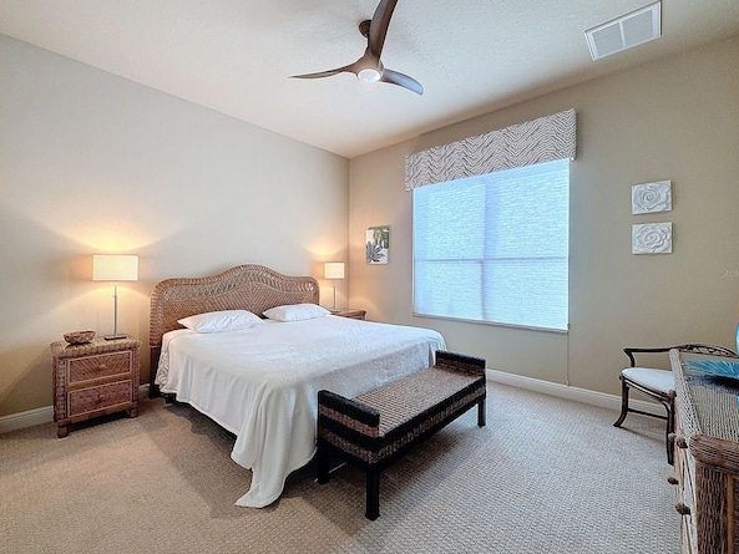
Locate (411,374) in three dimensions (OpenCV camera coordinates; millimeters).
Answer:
(343, 786, 2684)

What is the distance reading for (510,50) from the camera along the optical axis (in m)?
2.60

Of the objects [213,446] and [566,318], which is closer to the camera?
[213,446]

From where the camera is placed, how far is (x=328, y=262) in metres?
4.97

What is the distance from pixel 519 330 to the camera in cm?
360

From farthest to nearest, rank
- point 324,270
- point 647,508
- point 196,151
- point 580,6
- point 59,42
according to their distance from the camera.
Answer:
point 324,270 > point 196,151 > point 59,42 > point 580,6 > point 647,508

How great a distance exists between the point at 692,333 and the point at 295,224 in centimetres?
424

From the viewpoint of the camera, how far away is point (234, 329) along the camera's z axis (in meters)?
3.28

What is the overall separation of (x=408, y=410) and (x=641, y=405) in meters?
2.34

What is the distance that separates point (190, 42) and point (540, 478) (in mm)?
3956

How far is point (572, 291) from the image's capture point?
323cm

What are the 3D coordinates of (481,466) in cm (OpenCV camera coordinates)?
(73, 123, 216)

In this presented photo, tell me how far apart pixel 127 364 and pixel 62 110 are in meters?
2.22

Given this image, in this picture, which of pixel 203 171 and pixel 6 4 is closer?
pixel 6 4

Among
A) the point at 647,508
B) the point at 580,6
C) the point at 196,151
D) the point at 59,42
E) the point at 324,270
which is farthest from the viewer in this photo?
the point at 324,270

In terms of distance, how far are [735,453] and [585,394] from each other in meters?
2.76

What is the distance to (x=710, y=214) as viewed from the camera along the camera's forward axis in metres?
2.56

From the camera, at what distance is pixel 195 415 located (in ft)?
9.44

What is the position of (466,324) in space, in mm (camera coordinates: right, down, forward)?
(1184, 572, 4023)

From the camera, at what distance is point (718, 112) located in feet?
8.21

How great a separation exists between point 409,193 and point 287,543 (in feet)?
12.8

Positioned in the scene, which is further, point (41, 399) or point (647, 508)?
point (41, 399)

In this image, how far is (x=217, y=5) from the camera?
218cm
